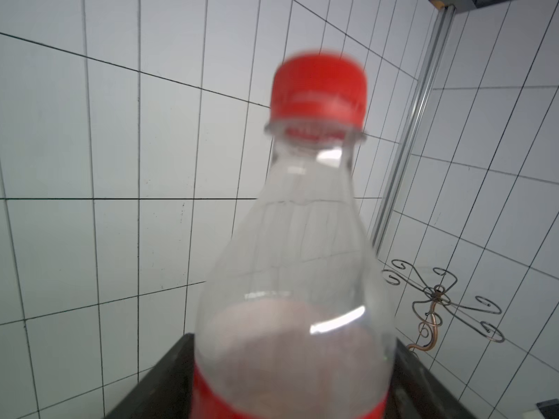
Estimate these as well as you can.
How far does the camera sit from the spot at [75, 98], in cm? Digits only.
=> 26.9
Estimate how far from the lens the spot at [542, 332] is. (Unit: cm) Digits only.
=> 47.6
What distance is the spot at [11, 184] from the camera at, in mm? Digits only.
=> 262
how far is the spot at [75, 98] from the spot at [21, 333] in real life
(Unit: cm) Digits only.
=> 30.3
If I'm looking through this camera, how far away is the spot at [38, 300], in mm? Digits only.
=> 314
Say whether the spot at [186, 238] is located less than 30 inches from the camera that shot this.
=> Yes.
